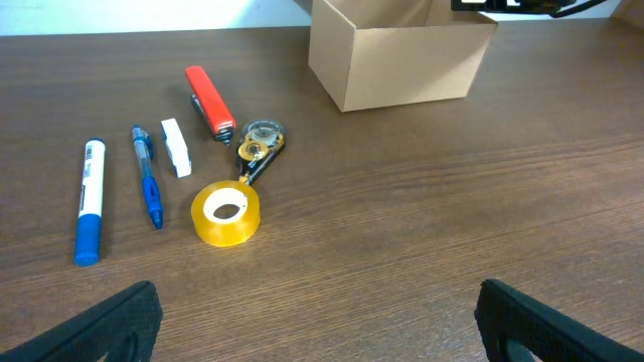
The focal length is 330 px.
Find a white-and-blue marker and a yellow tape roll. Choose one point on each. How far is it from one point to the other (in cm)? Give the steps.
White-and-blue marker: pixel (88, 229), depth ≈ 24.2 cm
Yellow tape roll: pixel (222, 231), depth ≈ 25.0 cm
Difference across the image ≈ 9.9 cm
Depth difference = 25.0 - 24.2 = 0.8 cm
Total distance = sqrt(difference across the image^2 + depth difference^2) = sqrt(9.9^2 + 0.8^2) = 9.9 cm
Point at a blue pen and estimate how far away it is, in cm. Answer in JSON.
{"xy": [144, 150], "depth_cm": 31.3}
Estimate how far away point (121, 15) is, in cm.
49.6
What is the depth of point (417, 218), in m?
0.299
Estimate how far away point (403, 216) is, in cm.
29.9
